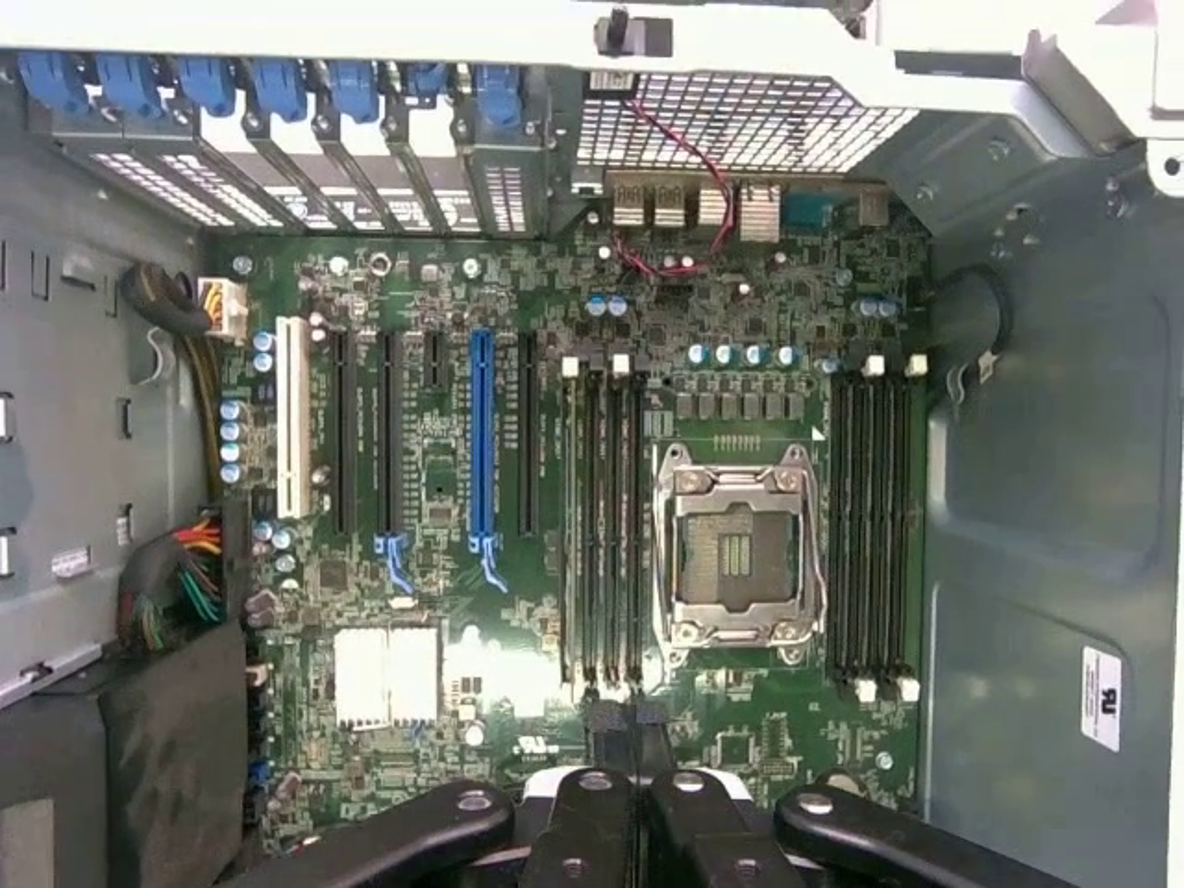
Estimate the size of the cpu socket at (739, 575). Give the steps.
Actual size ~ 8.3 cm
Opposite edges: (739, 467), (739, 646)
Size in the image = 646 - 467 = 179 px
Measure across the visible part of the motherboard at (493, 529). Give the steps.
Actual size ~ 30.5 cm
Opposite edges: (254, 543), (922, 505)
Size in the image = sqrt((922 - 254)**2 + (543 - 505)**2) = 669 px
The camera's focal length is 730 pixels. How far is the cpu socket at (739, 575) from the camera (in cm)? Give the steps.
Distance from the camera = focal length * actual size / size in the image = 730 * 8.3 / 179 = 33.8 cm
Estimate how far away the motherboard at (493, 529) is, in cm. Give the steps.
Distance from the camera = focal length * actual size / size in the image = 730 * 30.5 / 669 = 33.3 cm
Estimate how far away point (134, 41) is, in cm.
17.1
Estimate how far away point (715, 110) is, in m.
0.238
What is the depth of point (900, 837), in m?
0.086
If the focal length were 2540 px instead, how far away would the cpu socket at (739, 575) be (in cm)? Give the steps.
Distance from the camera = focal length * actual size / size in the image = 2540 * 8.3 / 179 = 117.8 cm
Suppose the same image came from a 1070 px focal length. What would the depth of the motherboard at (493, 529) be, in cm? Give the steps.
Distance from the camera = focal length * actual size / size in the image = 1070 * 30.5 / 669 = 48.8 cm
